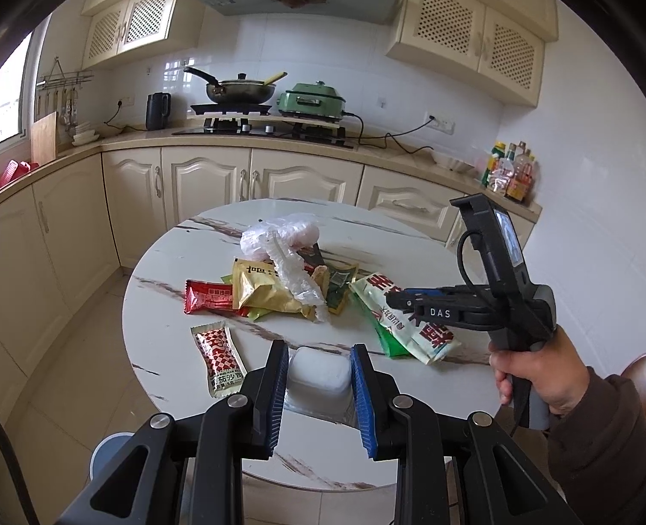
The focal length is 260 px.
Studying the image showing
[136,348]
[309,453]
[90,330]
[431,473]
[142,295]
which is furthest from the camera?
[90,330]

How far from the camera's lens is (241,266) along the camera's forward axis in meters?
0.34

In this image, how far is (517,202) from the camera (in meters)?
1.02

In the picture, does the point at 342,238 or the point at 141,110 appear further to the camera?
the point at 141,110

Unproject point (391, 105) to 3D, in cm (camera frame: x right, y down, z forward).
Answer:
(38.1, -88.9, 133.7)

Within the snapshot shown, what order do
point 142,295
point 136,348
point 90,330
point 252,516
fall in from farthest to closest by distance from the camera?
point 90,330 > point 252,516 > point 142,295 > point 136,348

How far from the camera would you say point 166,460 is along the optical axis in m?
0.05

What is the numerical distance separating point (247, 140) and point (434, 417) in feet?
3.49

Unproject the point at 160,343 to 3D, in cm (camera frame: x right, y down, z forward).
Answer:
(-18.4, 8.8, 26.4)

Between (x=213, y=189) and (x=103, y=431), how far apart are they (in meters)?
1.07

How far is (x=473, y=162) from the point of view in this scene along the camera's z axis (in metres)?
1.45

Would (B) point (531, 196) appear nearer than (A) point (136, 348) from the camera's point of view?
No

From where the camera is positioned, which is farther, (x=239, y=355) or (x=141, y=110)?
(x=141, y=110)

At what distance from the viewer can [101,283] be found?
3.816 ft

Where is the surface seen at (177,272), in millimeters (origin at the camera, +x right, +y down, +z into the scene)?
(-217, 12, 373)

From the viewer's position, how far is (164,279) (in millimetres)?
354

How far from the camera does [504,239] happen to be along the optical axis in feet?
0.62

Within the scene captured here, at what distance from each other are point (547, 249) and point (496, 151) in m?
0.52

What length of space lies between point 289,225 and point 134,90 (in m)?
1.92

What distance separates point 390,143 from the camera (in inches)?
56.04

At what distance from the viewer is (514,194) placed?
3.287ft

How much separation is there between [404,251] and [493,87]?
1.31m

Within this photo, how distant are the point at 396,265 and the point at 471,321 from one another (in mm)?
282
